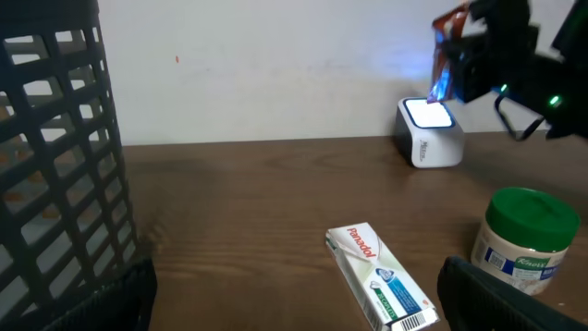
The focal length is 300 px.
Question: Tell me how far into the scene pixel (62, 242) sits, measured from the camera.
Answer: 20cm.

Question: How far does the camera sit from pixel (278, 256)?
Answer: 34cm.

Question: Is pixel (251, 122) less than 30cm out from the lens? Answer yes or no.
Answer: No.

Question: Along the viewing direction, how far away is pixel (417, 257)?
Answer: 33cm.

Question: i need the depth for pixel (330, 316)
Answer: 27cm.

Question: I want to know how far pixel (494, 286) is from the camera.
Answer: 7cm.

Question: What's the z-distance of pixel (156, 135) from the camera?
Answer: 63cm.

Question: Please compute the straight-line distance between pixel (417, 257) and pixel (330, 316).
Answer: 13cm.

